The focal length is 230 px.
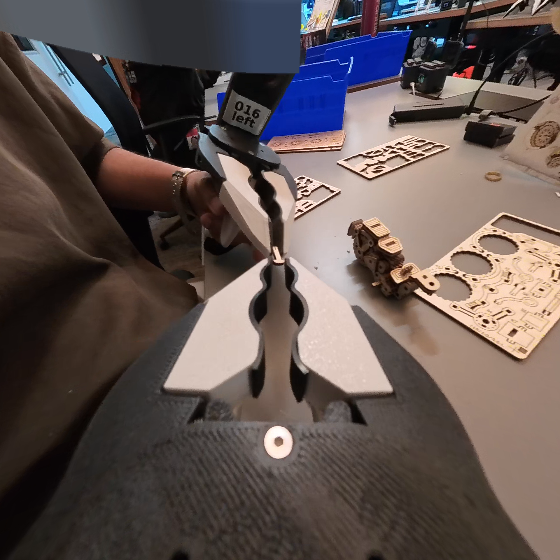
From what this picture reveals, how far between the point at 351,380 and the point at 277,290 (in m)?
0.18

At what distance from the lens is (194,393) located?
0.208 feet

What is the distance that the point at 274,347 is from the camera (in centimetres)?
20.1

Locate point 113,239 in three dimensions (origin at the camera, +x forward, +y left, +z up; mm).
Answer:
(269, 191, 47)

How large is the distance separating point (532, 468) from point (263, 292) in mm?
177

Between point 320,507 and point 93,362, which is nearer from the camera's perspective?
point 320,507

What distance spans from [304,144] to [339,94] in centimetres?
11.0

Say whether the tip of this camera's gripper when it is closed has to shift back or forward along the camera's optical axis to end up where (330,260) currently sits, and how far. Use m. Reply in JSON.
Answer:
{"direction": "forward", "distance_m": 0.109}

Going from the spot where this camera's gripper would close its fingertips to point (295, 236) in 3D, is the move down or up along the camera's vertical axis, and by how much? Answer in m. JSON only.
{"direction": "up", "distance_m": 0.042}

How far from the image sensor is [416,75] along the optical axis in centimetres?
65.7

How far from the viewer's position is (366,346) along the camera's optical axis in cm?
7.7

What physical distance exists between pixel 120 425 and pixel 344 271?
223 millimetres

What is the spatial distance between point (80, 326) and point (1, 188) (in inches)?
4.21

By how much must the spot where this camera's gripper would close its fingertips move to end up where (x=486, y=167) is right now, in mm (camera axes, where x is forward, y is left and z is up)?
(188, -300, 148)

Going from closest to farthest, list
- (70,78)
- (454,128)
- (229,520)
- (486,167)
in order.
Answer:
1. (229,520)
2. (486,167)
3. (454,128)
4. (70,78)

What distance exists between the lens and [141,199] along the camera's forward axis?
320 millimetres

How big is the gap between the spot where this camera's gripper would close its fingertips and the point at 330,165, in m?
0.34

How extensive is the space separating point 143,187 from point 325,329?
33.1cm

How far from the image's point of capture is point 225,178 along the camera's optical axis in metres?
0.17

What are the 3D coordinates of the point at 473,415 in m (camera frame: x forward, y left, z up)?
(0.148, -0.122, -0.085)

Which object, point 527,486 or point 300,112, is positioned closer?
point 527,486

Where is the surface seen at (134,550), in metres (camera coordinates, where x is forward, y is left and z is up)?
(0.037, 0.023, -0.043)

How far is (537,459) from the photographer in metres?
0.13

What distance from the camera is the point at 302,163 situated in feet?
1.47

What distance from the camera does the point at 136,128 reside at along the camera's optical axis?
1.08m

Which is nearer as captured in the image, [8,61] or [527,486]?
[527,486]

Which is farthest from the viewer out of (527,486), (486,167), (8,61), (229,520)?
(486,167)
